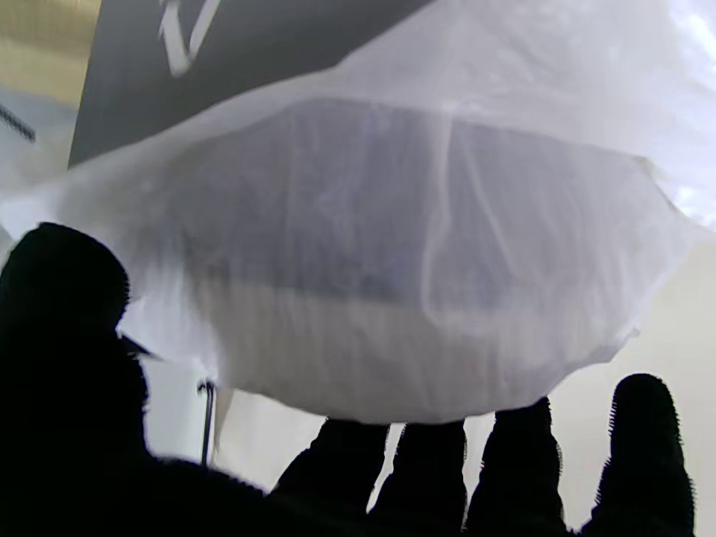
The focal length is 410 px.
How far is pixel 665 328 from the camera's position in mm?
307

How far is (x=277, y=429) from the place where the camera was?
2.151 feet

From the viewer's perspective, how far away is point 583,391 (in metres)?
0.338

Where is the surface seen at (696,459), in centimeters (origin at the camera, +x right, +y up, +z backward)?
(24.3, -13.7, -27.9)

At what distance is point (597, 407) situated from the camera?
0.328 m

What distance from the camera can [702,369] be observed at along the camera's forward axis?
0.940 ft

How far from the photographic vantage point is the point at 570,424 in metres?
0.339

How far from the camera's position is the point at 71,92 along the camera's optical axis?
593mm

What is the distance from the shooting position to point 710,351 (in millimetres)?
285

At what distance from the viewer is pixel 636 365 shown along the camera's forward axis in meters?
0.315
